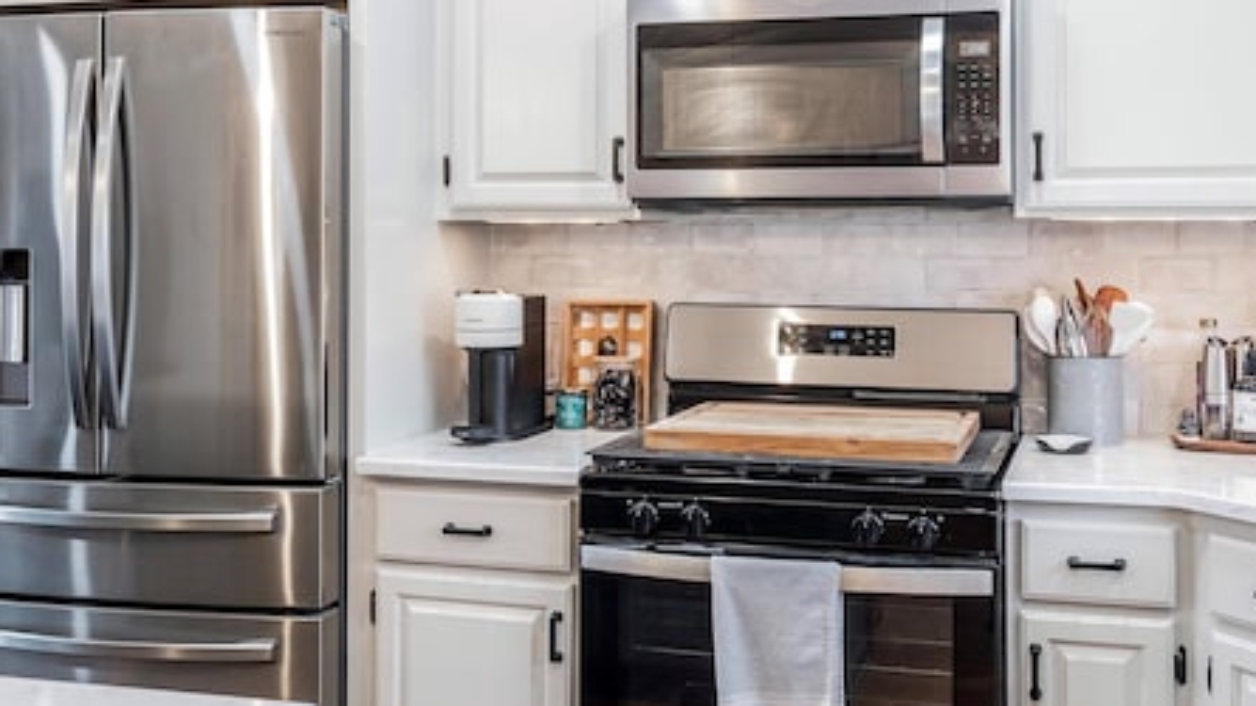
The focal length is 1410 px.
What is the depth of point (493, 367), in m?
3.03
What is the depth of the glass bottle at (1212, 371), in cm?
291.0
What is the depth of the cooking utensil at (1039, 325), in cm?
299.0
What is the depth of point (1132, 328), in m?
2.94
